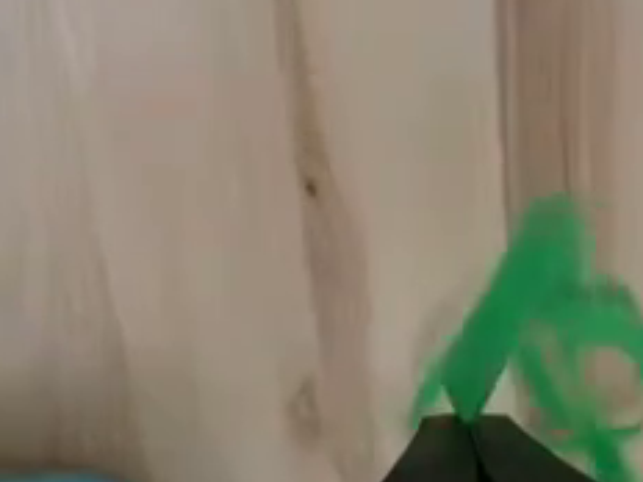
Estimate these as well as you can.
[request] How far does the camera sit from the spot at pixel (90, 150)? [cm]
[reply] 20.1 cm.
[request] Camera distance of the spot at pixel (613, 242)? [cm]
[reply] 21.3 cm.
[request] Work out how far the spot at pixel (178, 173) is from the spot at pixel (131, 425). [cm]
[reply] 6.3 cm.
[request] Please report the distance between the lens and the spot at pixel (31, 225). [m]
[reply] 0.205 m.
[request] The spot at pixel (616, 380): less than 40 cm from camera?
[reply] Yep.
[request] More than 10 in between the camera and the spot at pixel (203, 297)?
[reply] Nope.
